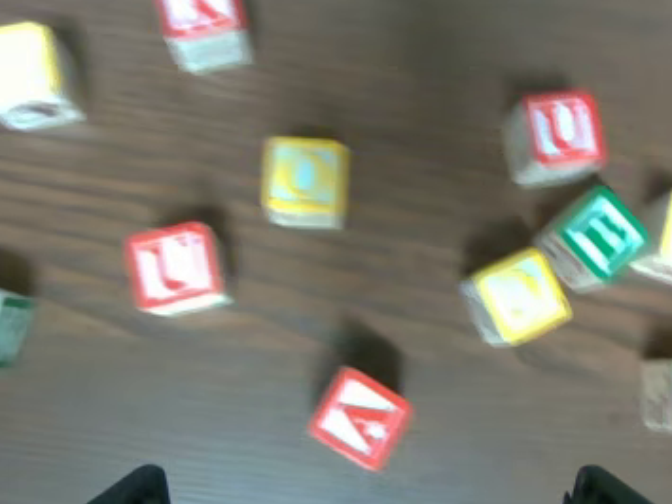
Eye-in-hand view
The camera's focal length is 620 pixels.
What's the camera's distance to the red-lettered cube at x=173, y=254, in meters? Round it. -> 0.24 m.
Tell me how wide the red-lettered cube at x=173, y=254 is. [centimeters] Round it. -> 3 cm.
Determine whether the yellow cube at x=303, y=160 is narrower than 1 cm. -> No.
